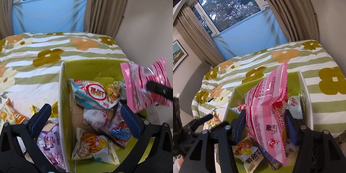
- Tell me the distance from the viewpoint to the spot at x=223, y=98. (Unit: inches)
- Estimated at 31.8 in.
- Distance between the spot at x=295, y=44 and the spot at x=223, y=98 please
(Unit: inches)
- Approximately 41.0 in.
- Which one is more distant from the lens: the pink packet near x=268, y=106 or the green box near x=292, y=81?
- the green box
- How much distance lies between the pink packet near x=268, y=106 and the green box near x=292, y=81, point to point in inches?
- About 6.9 in.
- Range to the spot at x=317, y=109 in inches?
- About 13.9 in from the camera.
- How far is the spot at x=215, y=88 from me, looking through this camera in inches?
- 39.4 in or so.
